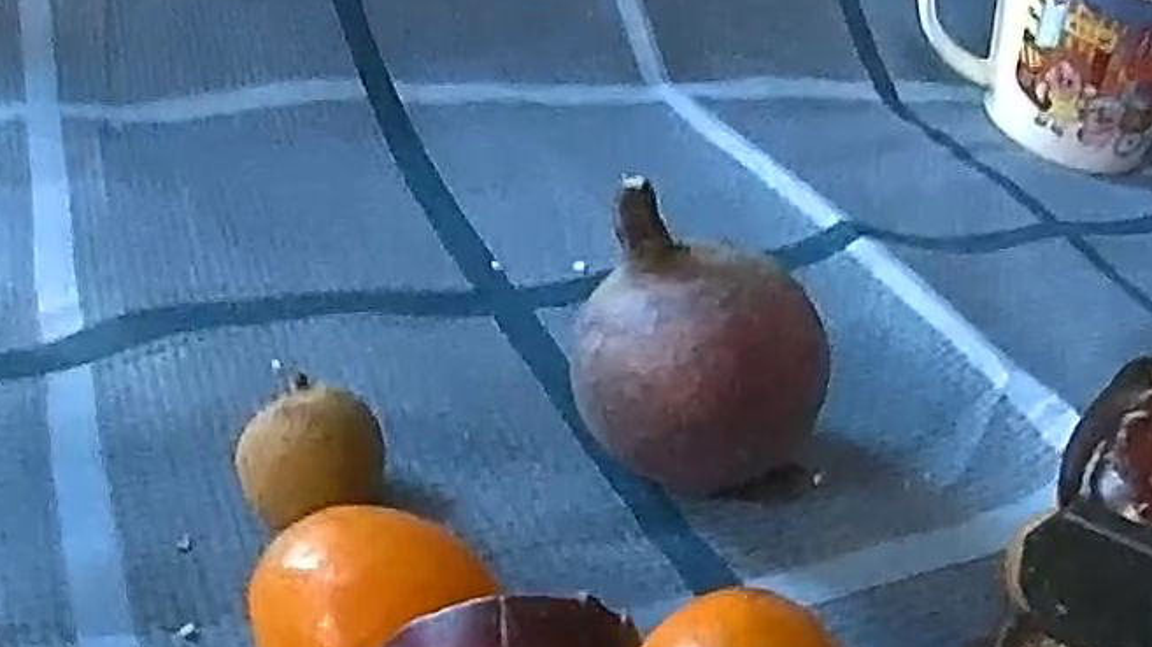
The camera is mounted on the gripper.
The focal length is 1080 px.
[request] A tool is carried from the cartoon-printed mug straight over to the small brown fruit near [312, 449]. Does it head right or left in the picture? Answer in JSON.
[reply] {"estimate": "left"}
[request] From the camera's view, which side of the small brown fruit near [312, 449] faces away from the cartoon-printed mug, right or left, so a sideways reach there won't hit the cartoon-printed mug? Answer in JSON.
[reply] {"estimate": "left"}
[request] If the camera fired its flash, would the cartoon-printed mug catch less of that light than the small brown fruit near [312, 449]? Answer in JSON.
[reply] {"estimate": "yes"}
[request] If paint floods the photo upward from the bottom, does the small brown fruit near [312, 449] stay clear of it longer than the cartoon-printed mug? Answer in JSON.
[reply] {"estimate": "no"}
